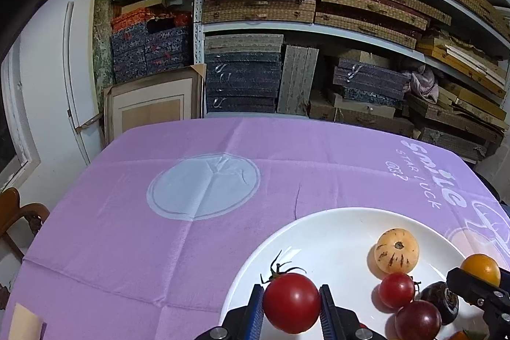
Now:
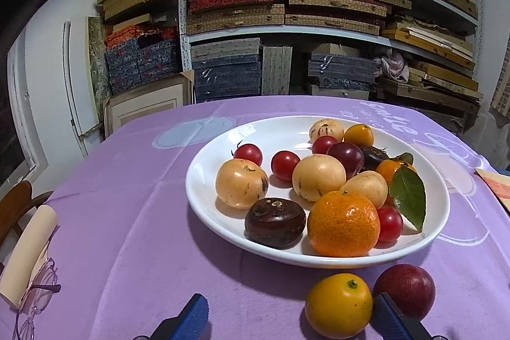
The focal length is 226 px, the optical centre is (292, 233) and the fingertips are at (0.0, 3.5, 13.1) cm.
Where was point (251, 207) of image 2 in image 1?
out of view
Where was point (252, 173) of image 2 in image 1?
out of view
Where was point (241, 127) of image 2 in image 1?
[286, 232]
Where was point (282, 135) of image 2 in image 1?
[335, 244]
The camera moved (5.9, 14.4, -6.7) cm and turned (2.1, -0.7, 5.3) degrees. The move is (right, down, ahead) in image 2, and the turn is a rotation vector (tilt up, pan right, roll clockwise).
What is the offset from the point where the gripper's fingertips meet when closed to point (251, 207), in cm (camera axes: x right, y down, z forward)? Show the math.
Match in image 1: out of view, so can't triangulate
Estimated depth ≈ 16.1 cm
Right of the camera = (x - centre x) × depth / focal length = (251 - 292) × 16.1 / 226 = -2.9 cm
Down from the camera = (y - centre y) × depth / focal length = (207 - 233) × 16.1 / 226 = -1.9 cm
From the fingertips = (right, down, depth) - fingertips = (-2.9, -1.9, 16.1) - (0.0, 3.5, 13.1) = (-2.9, -5.4, 3.0) cm
Would closing now pinch that exact spot? no
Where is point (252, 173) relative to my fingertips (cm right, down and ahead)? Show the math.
Match in image 1: out of view, so can't triangulate
Estimated depth ≈ 16.9 cm
Right of the camera ≈ -3.1 cm
Down from the camera ≈ -4.7 cm
From the fingertips = (right, down, depth) - fingertips = (-3.1, -4.7, 16.9) - (0.0, 3.5, 13.1) = (-3.1, -8.2, 3.8) cm
Would closing now pinch that exact spot? no
